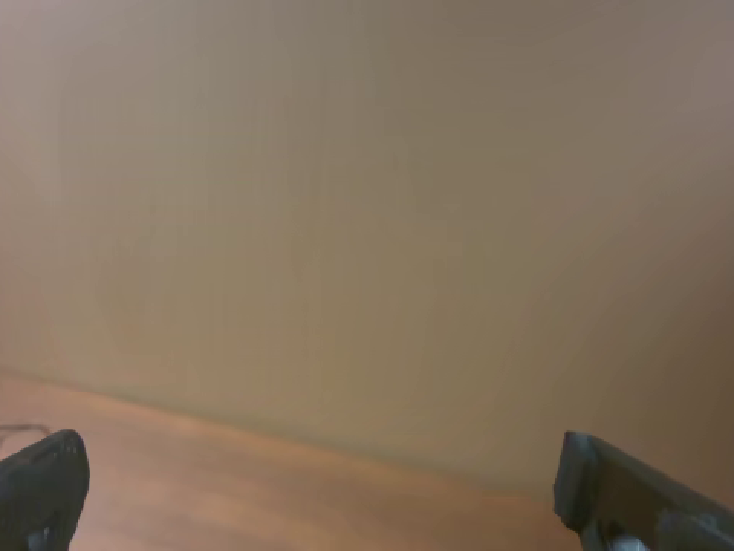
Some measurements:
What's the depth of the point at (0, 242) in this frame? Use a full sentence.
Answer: The point at (0, 242) lies at roughly 76.2 cm from the camera.
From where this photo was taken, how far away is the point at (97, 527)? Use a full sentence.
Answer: Measured from the camera, the point at (97, 527) is 52.6 cm away.
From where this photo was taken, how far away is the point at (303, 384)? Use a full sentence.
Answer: The scene depth at the point at (303, 384) is 70.1 cm.
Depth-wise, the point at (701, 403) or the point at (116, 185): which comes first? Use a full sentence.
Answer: Between the point at (701, 403) and the point at (116, 185), the one more in the foreground is the point at (701, 403).
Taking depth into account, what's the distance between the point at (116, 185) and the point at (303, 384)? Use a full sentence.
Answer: The real-world distance between the point at (116, 185) and the point at (303, 384) is approximately 39.1 cm.
